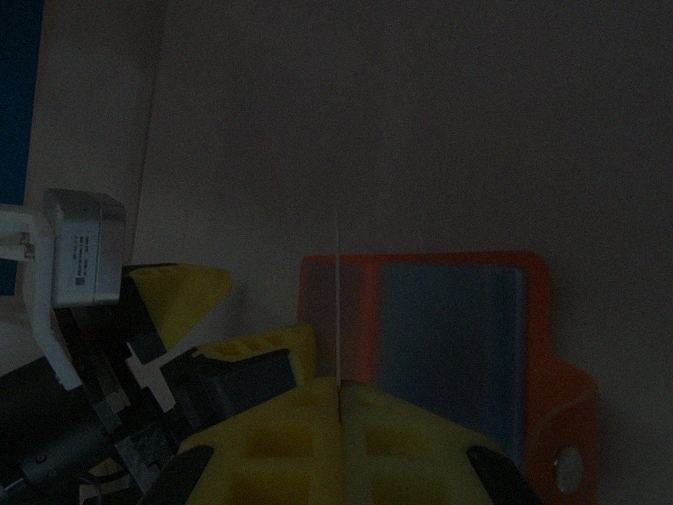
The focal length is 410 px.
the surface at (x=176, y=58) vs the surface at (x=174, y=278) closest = surface at (x=174, y=278)
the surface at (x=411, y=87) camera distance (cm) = 18.6
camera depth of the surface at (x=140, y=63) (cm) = 58.5
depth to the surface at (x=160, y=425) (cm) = 16.8
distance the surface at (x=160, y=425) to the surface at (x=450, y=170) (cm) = 15.7
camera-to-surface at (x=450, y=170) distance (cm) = 16.5
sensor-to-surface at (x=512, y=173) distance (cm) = 14.5
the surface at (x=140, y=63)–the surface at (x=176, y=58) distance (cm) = 13.9
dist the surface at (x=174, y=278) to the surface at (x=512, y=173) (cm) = 20.5
